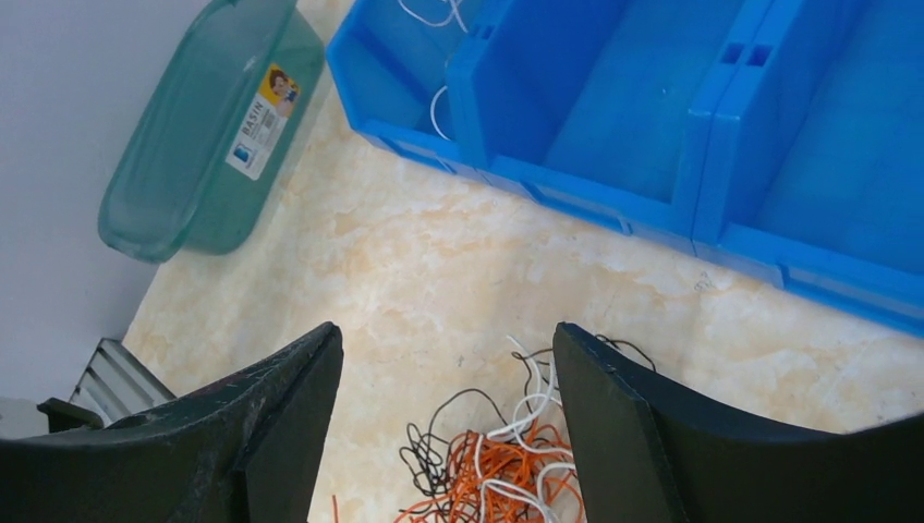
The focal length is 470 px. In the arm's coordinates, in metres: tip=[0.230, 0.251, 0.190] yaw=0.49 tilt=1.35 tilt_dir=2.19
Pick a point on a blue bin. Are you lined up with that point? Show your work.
Blue bin: pixel (588, 81)
Going straight down, the gripper lands at: (603, 406)
Error right in the picture ≈ 0.026 m (measured parallel to the ground, though from here the point appears left of the landing spot)
Error up in the picture ≈ 0.244 m
Picture right, in the arm's axes = (cos(yaw), sin(yaw)) = (cos(0.49), sin(0.49)) = (0.882, 0.471)
Picture up, in the arm's axes = (-sin(yaw), cos(yaw)) = (-0.471, 0.882)
Move = error right × picture right + error up × picture up = 0.026 × (0.882, 0.471) + 0.244 × (-0.471, 0.882) = (-0.092, 0.227) m
Goal = tip + move = (0.230, 0.251) + (-0.092, 0.227) = (0.138, 0.478) m
Length of the move = √((-0.092)² + 0.227²) = 0.245 m
Lined up (within 0.02 m)? 0.245 ≥ 0.02, so no
